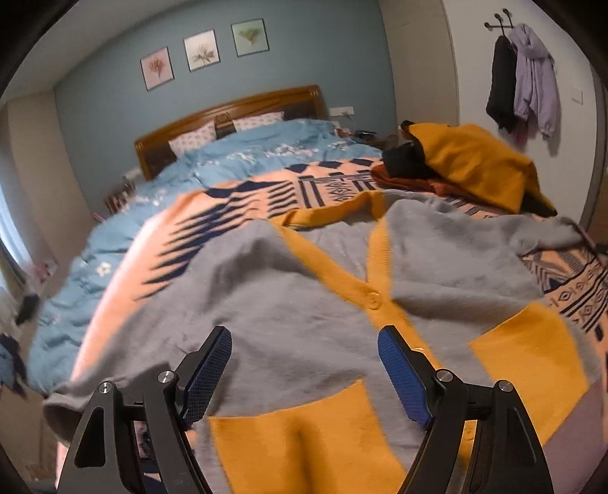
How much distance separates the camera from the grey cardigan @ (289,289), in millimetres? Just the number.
228
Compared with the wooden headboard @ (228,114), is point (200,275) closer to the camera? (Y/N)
Y
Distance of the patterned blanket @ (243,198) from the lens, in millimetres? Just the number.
454
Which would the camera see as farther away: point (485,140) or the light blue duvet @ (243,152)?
light blue duvet @ (243,152)
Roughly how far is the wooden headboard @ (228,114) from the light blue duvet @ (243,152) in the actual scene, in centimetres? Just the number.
91.0
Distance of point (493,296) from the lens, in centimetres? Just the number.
16.4
